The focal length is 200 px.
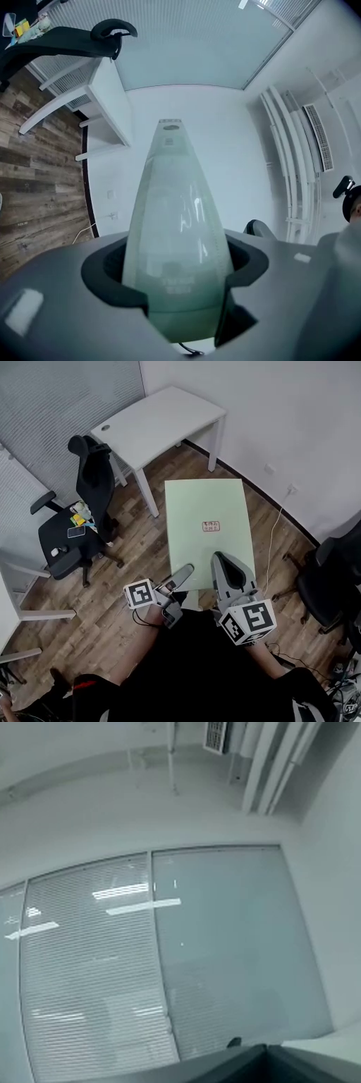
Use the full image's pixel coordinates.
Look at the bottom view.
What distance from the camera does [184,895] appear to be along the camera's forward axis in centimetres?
147.9

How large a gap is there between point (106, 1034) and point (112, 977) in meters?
0.346

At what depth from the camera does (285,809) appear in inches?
69.99

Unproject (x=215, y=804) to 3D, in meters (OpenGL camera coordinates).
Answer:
(0.268, 0.892, -1.841)

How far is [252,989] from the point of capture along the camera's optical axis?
3.774 ft

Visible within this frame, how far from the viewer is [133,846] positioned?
1.697 meters

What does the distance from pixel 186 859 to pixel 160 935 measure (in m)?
0.603

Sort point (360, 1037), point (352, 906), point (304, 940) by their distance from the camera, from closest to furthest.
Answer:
point (360, 1037)
point (352, 906)
point (304, 940)

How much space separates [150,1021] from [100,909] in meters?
0.804

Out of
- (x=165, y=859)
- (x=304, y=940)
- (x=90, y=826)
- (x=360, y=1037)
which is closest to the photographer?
(x=360, y=1037)

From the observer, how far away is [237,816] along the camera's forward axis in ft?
5.757

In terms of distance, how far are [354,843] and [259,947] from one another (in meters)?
0.951

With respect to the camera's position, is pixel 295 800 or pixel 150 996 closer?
pixel 150 996

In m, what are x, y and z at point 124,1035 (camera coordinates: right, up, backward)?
(-0.387, -0.759, -1.142)

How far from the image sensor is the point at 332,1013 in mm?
968

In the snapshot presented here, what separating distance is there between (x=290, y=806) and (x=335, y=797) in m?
0.676

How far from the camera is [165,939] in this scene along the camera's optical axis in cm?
136.3

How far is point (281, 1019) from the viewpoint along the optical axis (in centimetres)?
103.8

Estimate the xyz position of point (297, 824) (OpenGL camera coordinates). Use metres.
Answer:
(1.015, 0.774, -1.685)

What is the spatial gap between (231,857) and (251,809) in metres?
0.593

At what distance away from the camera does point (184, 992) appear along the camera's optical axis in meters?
1.207

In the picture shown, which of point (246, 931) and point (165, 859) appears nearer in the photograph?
point (246, 931)

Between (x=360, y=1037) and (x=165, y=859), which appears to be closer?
(x=360, y=1037)
